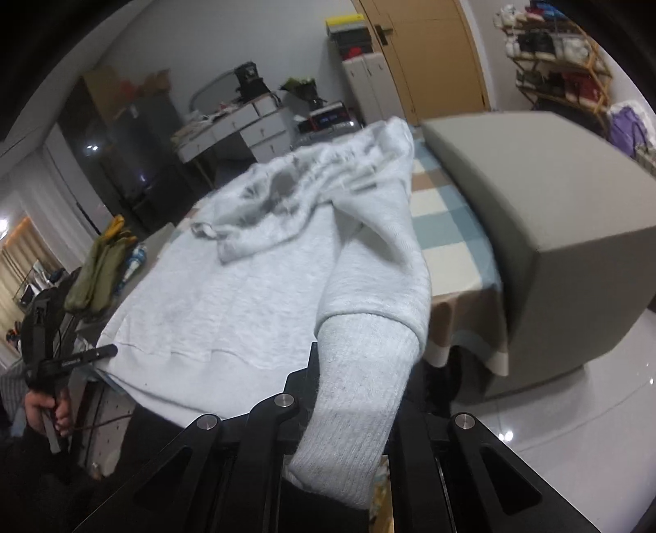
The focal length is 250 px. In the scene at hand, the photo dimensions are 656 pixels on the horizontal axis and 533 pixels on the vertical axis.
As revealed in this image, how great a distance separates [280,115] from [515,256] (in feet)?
5.786

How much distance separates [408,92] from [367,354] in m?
2.233

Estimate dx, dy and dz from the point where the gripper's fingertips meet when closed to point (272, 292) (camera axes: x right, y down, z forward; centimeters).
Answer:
(-7.0, -2.6, 13.9)

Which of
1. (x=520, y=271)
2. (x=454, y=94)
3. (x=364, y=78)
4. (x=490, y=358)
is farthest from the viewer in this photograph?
(x=454, y=94)

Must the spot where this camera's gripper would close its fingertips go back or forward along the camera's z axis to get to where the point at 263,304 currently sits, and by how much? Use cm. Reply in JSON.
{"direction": "forward", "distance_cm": 13.0}

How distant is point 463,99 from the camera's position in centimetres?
150.9

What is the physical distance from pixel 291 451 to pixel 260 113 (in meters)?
1.894

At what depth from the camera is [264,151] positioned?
63.44 inches

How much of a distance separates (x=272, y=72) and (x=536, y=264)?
7.328 feet

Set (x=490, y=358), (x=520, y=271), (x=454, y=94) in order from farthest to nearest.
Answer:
(x=454, y=94)
(x=490, y=358)
(x=520, y=271)

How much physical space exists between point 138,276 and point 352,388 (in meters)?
0.614

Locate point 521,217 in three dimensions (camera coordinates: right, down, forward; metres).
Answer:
(0.163, -0.057, 0.171)

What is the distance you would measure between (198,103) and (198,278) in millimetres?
2245

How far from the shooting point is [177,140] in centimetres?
155.0

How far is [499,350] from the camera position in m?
0.240

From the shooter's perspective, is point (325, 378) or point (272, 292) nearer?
point (325, 378)

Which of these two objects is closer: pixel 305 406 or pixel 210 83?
pixel 305 406

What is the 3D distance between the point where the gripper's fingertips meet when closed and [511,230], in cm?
18.9

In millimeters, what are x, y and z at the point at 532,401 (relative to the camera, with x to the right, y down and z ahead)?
(480, 288, 421)

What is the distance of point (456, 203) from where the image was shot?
0.295 m

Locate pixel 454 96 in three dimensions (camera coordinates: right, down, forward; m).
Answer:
(0.999, -1.573, 1.515)

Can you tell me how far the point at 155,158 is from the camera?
1.540 meters

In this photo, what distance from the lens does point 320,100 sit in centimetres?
157.0

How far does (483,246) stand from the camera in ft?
0.767

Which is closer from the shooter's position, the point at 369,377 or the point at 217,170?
the point at 369,377

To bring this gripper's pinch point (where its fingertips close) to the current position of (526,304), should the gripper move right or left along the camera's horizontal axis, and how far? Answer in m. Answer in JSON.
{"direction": "right", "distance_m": 0.180}

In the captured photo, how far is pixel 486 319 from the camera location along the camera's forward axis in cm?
23.1
